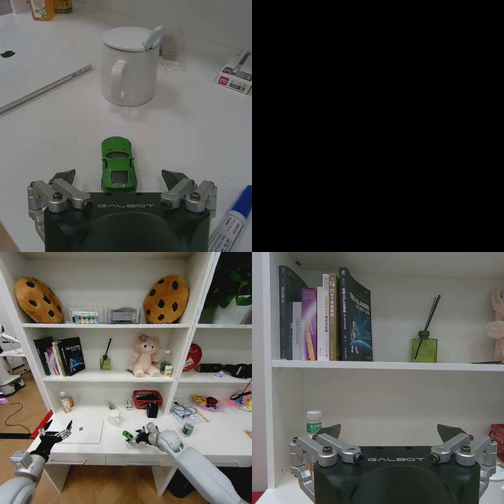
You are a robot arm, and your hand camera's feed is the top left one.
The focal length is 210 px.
Does the white mug at pixel (128, 65) stretch wider than 0.068 m?
(A) Yes
(B) No
(A) Yes
Depth of the green toy car at pixel (118, 163) from the viewer?
(A) 0.22 m
(B) 0.12 m
(C) 0.06 m
(A) 0.22 m
which of the small white box at pixel (243, 65) and the white mug at pixel (128, 65) does the camera see from farther away
(A) the small white box
(B) the white mug
(A) the small white box
